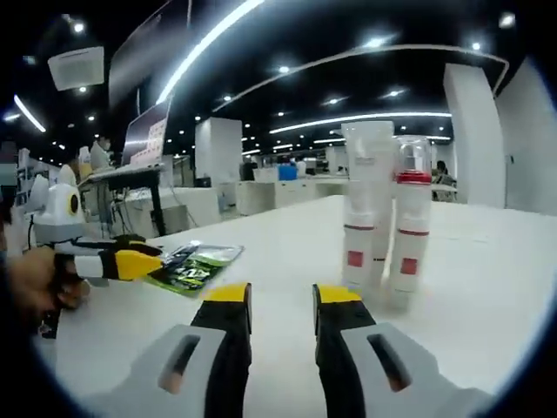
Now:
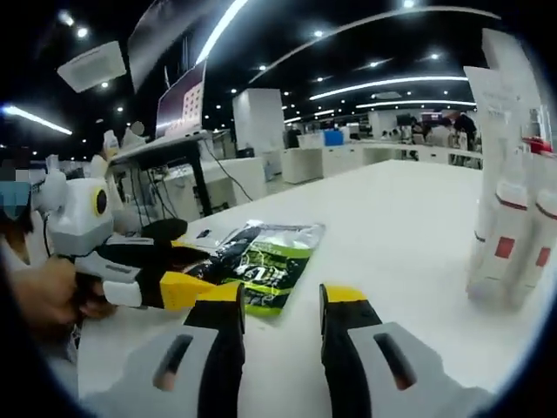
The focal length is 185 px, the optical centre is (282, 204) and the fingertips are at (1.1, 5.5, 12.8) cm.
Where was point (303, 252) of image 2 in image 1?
[223, 262]
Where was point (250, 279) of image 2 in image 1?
[184, 276]
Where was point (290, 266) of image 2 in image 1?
[212, 271]
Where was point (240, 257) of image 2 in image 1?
[181, 263]
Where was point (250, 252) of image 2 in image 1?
[188, 260]
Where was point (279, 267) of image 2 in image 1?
[205, 270]
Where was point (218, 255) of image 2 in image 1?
[166, 262]
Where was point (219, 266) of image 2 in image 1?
[166, 269]
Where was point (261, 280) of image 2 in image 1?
[192, 277]
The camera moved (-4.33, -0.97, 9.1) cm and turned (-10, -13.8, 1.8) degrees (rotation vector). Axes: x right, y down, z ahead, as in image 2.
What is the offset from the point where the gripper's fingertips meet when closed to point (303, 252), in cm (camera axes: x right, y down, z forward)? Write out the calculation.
Match in image 1: (223, 262)
Lens distortion: too large to triangulate
Depth ≈ 19.3 cm
Right of the camera = (x − centre x) × depth / focal length = (303 − 282) × 19.3 / 185 = 2.2 cm
Down from the camera = (y − centre y) × depth / focal length = (252 − 204) × 19.3 / 185 = 5.0 cm
From the fingertips = (right, down, depth) − fingertips = (2.2, 5.0, 19.3) − (1.1, 5.5, 12.8) = (1.1, -0.5, 6.5) cm
Is that point where the fingertips would close? no
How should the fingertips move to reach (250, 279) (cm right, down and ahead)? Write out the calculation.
Match in image 1: (184, 276)
Lens distortion: too large to triangulate
Depth ≈ 15.8 cm
Right of the camera ≈ -2.9 cm
Down from the camera ≈ 6.8 cm
From the fingertips = (right, down, depth) − fingertips = (-2.9, 6.8, 15.8) − (1.1, 5.5, 12.8) = (-4.0, 1.3, 3.0) cm
Is that point where the fingertips would close? no
